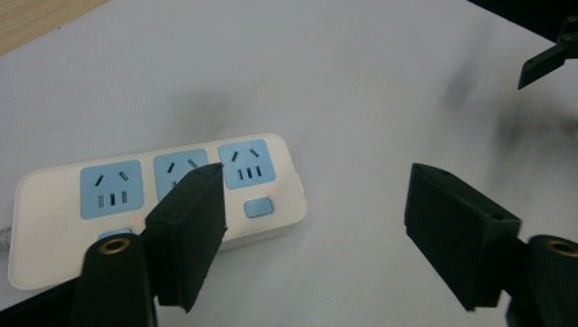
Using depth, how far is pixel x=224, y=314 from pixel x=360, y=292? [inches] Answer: Somewhere around 3.7 in.
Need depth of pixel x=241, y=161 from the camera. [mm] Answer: 204 mm, roughly.
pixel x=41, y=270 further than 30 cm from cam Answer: no
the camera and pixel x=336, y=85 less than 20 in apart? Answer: yes
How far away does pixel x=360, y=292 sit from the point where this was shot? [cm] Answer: Roughly 20.7 cm from the viewpoint.
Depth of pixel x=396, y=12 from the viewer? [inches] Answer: Approximately 14.8 in.
